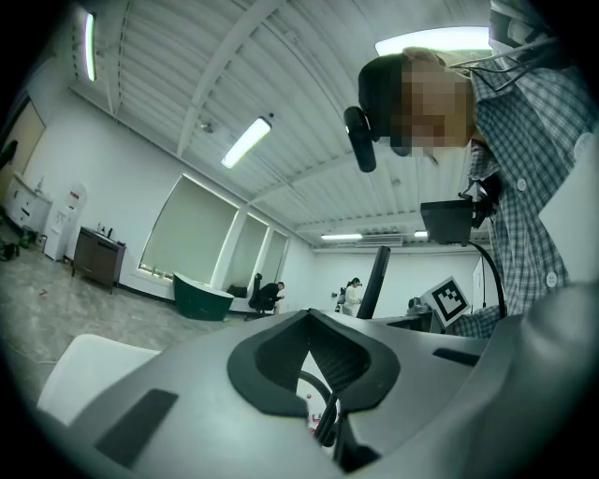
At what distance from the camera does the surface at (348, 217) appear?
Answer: approximately 4.0 metres
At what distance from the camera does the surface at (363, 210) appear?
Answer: approximately 3.5 metres
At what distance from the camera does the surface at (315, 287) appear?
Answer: approximately 5.3 metres
